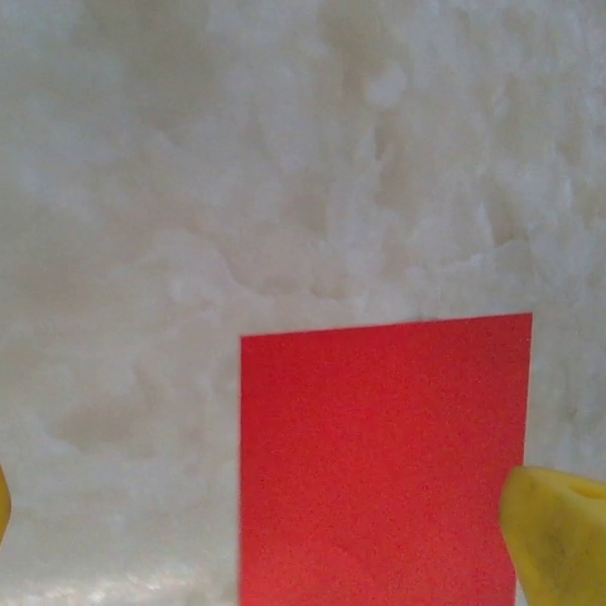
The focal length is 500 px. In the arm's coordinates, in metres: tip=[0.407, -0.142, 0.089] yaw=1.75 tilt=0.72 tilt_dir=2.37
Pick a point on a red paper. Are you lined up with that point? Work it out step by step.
Red paper: at (383, 432)
Spot straight below the gripper: (116, 405)
Gap right in the picture ≈ 0.120 m
Gap up in the picture ≈ -0.029 m
Picture right, in the arm's axes = (cos(yaw), sin(yaw)) = (cos(1.75), sin(1.75)) = (-0.178, 0.984)
Picture up, in the arm's axes = (-sin(yaw), cos(yaw)) = (-0.984, -0.178)
Move = gap right × picture right + gap up × picture up = 0.120 × (-0.178, 0.984) + (-0.029) × (-0.984, -0.178) = (0.007, 0.123) m
New position = tip + move = (0.407, -0.142) + (0.007, 0.123) = (0.414, -0.019) m
Distance to move = √(0.007² + 0.123²) = 0.123 m
Lined up (within 0.02 m)? 0.123 ≥ 0.02, so no
